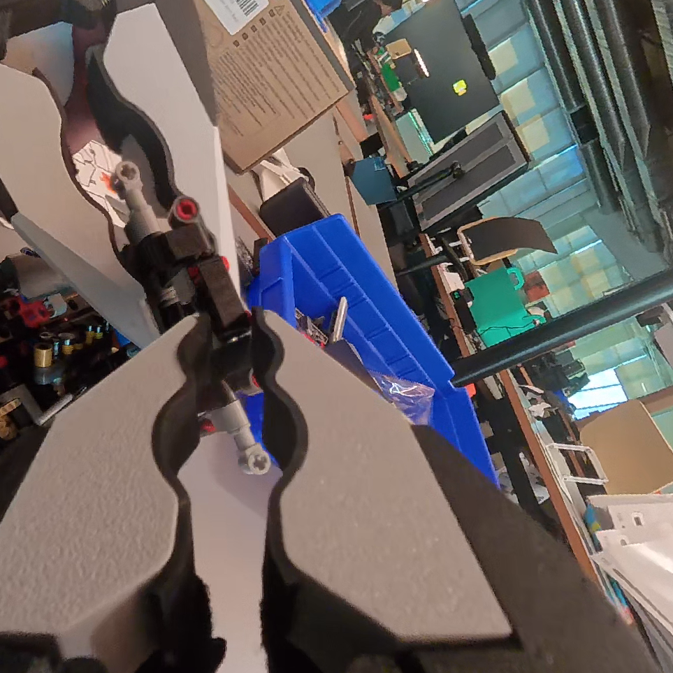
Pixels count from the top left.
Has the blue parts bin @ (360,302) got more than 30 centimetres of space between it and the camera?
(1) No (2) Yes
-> 2
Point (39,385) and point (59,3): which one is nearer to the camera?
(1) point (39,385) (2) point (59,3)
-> 2
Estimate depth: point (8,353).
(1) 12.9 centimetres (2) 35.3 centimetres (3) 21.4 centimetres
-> 3
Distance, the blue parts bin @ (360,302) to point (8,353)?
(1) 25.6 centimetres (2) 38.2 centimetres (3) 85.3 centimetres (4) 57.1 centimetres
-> 2
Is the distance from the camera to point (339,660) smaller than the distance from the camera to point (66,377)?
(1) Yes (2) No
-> 1
